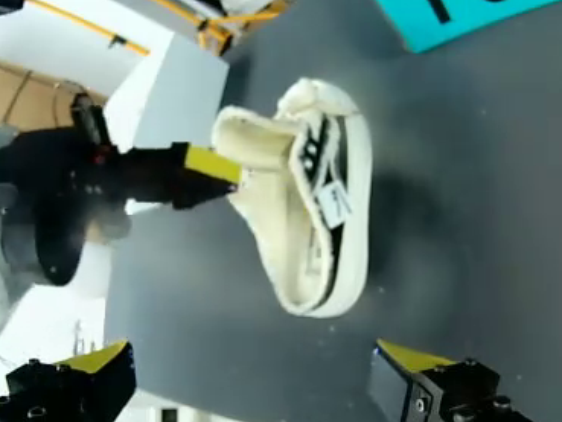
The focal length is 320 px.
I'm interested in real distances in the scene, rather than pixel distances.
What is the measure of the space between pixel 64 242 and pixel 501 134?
34.7 cm

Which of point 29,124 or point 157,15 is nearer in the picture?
point 29,124

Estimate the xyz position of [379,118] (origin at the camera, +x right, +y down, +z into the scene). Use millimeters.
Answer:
(108, -101, 329)

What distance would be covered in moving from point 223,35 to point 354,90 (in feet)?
6.945

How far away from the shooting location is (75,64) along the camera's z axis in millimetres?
1548

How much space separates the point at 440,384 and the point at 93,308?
1428 mm

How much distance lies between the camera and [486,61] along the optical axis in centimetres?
25.3

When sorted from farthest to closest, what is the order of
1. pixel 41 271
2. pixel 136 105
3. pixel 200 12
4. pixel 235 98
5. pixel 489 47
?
1. pixel 200 12
2. pixel 235 98
3. pixel 136 105
4. pixel 489 47
5. pixel 41 271

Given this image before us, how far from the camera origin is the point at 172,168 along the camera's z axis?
196mm

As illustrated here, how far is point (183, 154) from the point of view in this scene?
197 mm

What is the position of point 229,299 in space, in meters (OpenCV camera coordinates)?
(-0.066, 0.114, 0.403)

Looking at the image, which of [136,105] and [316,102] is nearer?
[316,102]

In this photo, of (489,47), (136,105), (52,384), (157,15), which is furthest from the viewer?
(157,15)

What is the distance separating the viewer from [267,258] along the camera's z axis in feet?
0.981

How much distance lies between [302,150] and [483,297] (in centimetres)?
18.6

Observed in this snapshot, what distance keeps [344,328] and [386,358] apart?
20.1 cm

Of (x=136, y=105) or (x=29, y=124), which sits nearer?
(x=136, y=105)

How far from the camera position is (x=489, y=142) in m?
0.239

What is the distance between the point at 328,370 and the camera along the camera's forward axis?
0.913ft

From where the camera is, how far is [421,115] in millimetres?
295

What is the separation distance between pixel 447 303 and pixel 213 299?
12.00 inches

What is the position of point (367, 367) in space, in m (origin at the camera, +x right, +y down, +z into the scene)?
(0.079, 0.137, 0.254)

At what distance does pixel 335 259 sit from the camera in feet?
0.863
